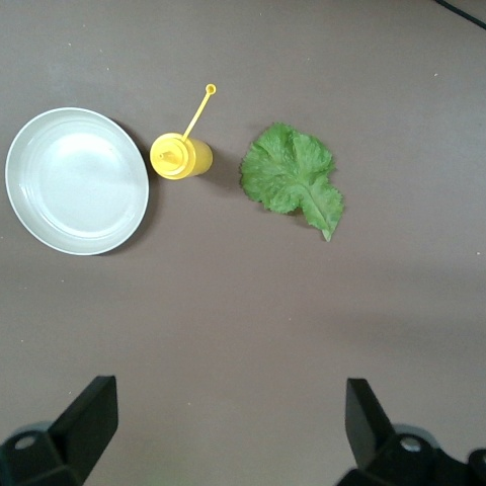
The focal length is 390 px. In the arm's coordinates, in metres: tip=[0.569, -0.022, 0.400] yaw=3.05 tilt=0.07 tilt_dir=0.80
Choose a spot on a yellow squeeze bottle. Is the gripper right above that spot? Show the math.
Yellow squeeze bottle: pixel (178, 156)
Going straight down, the gripper lands at: (263, 237)
Gap right in the picture ≈ -0.079 m
Gap up in the picture ≈ 0.106 m
Picture right, in the arm's axes = (cos(yaw), sin(yaw)) = (cos(3.05), sin(3.05)) = (-0.996, 0.091)
Picture up, in the arm's axes = (-sin(yaw), cos(yaw)) = (-0.091, -0.996)
Move = gap right · picture right + gap up · picture up = -0.079 · (-0.996, 0.091) + 0.106 · (-0.091, -0.996) = (0.069, -0.113) m
Target = tip + move = (0.569, -0.022) + (0.069, -0.113) = (0.638, -0.135) m
Length of the move = √(0.069² + (-0.113)²) = 0.132 m
Lined up (within 0.02 m)? 0.132 ≥ 0.02, so no
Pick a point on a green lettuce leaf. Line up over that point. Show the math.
Green lettuce leaf: pixel (286, 166)
Going straight down, the gripper lands at: (263, 237)
Gap right in the picture ≈ 0.031 m
Gap up in the picture ≈ 0.099 m
Picture right, in the arm's axes = (cos(yaw), sin(yaw)) = (cos(3.05), sin(3.05)) = (-0.996, 0.091)
Picture up, in the arm's axes = (-sin(yaw), cos(yaw)) = (-0.091, -0.996)
Move = gap right · picture right + gap up · picture up = 0.031 · (-0.996, 0.091) + 0.099 · (-0.091, -0.996) = (-0.040, -0.096) m
Target = tip + move = (0.569, -0.022) + (-0.040, -0.096) = (0.529, -0.118) m
Length of the move = √((-0.040)² + (-0.096)²) = 0.104 m
Lined up already (within 0.02 m)? 0.104 ≥ 0.02, so no
